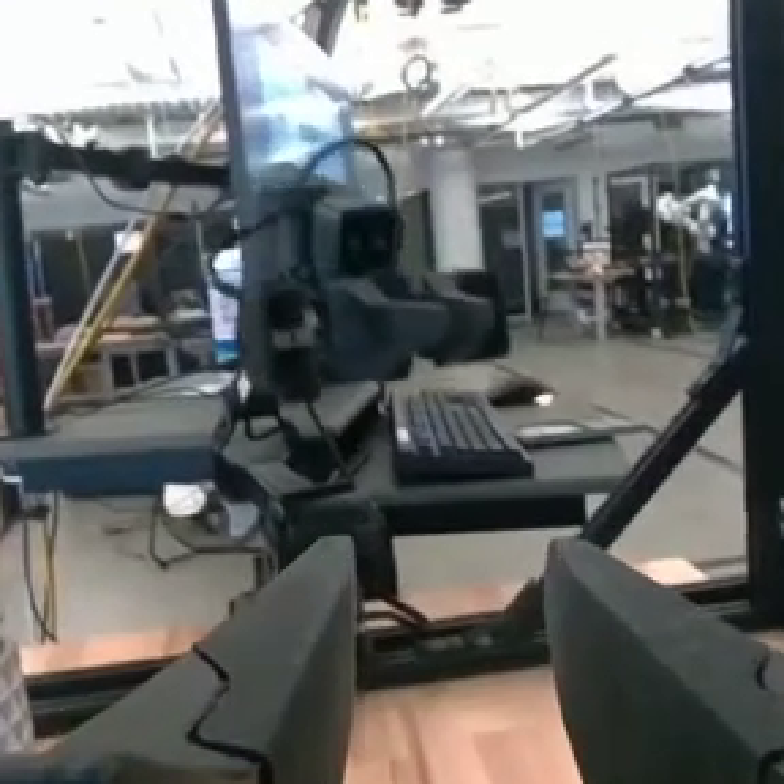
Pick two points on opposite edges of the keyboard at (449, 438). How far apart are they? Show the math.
Real span: about 14.2 cm
Edges: (396, 438), (513, 438)
Span in pixels = 513 - 396 = 117 px
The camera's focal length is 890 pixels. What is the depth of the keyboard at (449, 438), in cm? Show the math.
Depth = focal length * real span / span in pixels = 890 * 14.2 / 117 = 108.0 cm
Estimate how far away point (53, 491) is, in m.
1.053
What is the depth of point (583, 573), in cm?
9.4
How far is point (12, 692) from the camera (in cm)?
50.3
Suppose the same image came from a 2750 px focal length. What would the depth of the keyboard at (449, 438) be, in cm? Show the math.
Depth = focal length * real span / span in pixels = 2750 * 14.2 / 117 = 333.8 cm
